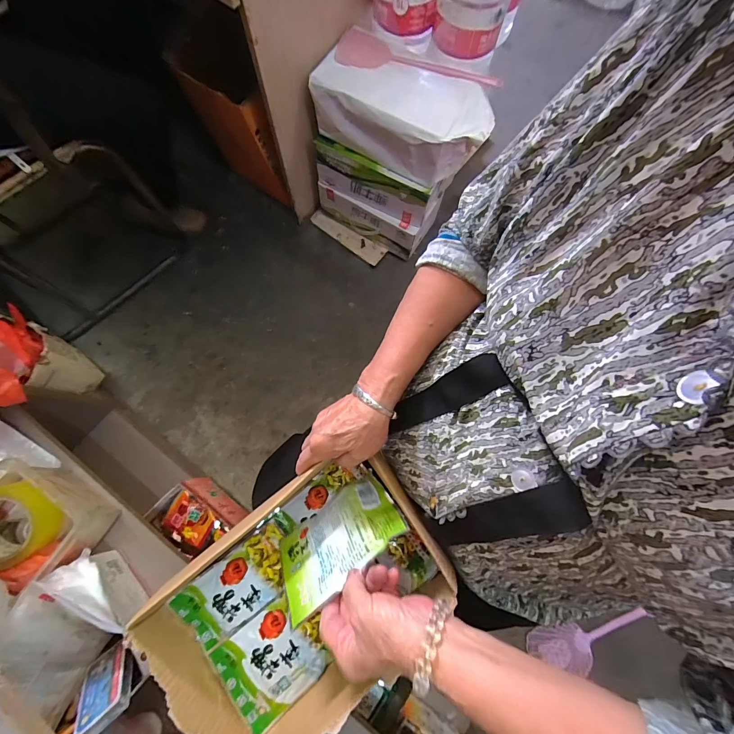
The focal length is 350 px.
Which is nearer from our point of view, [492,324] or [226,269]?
[492,324]

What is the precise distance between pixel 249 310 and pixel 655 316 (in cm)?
111.7

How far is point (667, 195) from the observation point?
0.571 feet

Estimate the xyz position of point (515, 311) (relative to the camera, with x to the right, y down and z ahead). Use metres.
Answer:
(0.108, -0.040, 0.253)

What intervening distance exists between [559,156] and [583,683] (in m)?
0.365

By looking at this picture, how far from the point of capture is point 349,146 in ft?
3.119

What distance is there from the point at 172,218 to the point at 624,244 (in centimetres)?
126.5

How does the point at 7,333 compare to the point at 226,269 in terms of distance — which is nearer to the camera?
the point at 7,333

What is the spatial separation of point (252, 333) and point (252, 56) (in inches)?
26.79

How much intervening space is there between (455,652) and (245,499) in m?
0.846

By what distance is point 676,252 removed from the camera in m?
0.176

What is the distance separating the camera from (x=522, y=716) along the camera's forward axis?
0.758ft

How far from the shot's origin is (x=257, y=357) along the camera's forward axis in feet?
3.572

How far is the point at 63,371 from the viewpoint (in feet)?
2.738

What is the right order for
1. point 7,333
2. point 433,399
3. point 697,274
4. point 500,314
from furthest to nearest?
point 7,333 > point 433,399 > point 500,314 > point 697,274

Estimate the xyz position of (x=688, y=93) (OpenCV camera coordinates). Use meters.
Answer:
(0.153, -0.130, 0.166)

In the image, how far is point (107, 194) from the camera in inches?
44.28

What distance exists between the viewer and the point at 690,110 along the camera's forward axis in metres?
0.168

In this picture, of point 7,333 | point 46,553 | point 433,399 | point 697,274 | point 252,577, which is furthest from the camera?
point 7,333

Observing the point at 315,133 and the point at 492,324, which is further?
the point at 315,133

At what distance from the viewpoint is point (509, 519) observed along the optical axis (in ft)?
0.868

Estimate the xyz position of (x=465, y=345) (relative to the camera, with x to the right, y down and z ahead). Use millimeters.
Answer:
(94, -21, 333)

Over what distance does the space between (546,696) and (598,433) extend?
192mm
